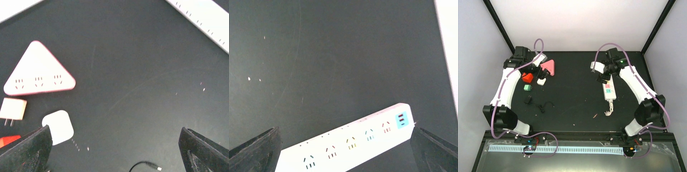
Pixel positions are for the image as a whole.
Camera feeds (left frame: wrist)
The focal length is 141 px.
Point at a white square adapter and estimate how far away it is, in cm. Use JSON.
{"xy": [59, 125], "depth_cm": 30.9}
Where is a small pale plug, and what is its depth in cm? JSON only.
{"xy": [12, 109], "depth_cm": 30.0}
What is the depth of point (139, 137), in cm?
33.1
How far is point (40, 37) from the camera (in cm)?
37.8
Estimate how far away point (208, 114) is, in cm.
35.8
